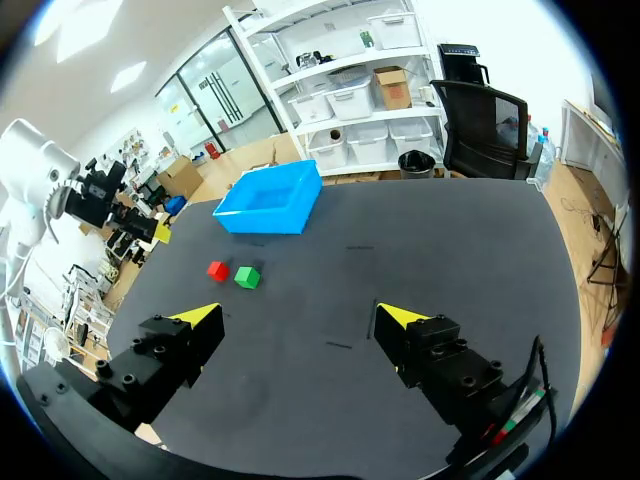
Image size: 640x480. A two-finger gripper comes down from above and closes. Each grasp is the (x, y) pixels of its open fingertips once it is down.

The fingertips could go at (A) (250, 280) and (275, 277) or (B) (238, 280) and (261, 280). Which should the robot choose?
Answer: B

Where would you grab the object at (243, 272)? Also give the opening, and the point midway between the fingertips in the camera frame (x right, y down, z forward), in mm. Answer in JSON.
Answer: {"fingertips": [[243, 296], [254, 265]], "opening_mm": 66, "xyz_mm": [-108, 87, 374]}

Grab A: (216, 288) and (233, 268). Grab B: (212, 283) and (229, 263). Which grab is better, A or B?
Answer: B

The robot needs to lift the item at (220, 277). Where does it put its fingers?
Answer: [[212, 283], [228, 263]]

